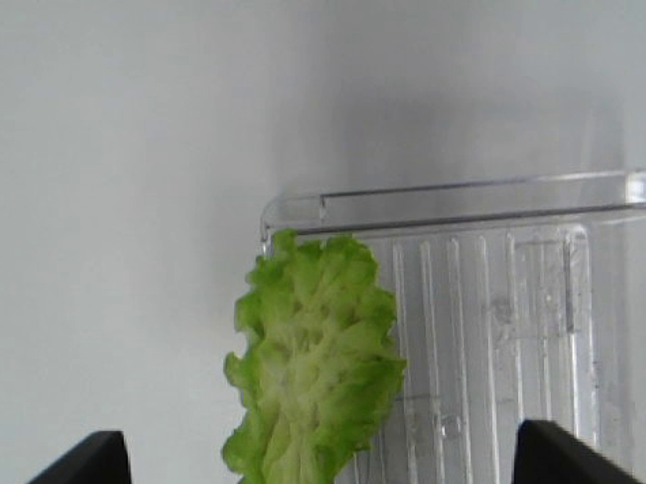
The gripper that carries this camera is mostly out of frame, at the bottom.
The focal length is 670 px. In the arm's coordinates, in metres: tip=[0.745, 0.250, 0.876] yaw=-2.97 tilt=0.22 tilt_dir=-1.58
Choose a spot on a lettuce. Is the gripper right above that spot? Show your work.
Lettuce: pixel (317, 374)
Spot straight below the gripper: (299, 350)
Gap right in the image ≈ 0.007 m
Gap up in the image ≈ -0.013 m
Image right, in the arm's axes = (cos(yaw), sin(yaw)) = (cos(-2.97), sin(-2.97)) = (-0.985, -0.171)
Image up, in the arm's axes = (-sin(yaw), cos(yaw)) = (0.171, -0.985)
Move = gap right × image right + gap up × image up = 0.007 × (-0.985, -0.171) + (-0.013) × (0.171, -0.985) = (-0.009, 0.012) m
Goal = tip + move = (0.745, 0.250) + (-0.009, 0.012) = (0.736, 0.262) m
Length of the move = √((-0.009)² + 0.012²) = 0.015 m
Lined up (within 0.02 m)? 0.015 < 0.02, so yes
